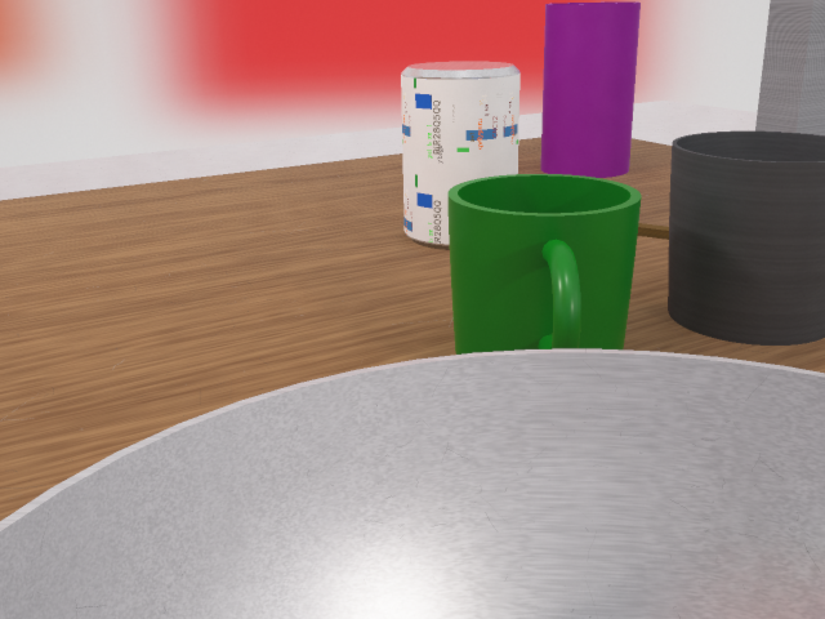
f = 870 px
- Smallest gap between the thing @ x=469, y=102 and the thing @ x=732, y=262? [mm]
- 127 mm
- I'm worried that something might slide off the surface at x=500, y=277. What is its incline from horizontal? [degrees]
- 88 degrees
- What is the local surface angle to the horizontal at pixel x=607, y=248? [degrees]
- 88 degrees
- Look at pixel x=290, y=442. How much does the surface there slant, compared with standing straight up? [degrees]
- 3 degrees
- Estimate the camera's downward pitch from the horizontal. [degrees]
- 20 degrees
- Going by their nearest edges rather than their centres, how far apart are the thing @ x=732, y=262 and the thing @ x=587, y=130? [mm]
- 294 mm
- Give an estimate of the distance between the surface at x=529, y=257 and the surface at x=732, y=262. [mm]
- 107 mm
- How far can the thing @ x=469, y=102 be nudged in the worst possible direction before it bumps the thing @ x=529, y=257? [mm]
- 120 mm
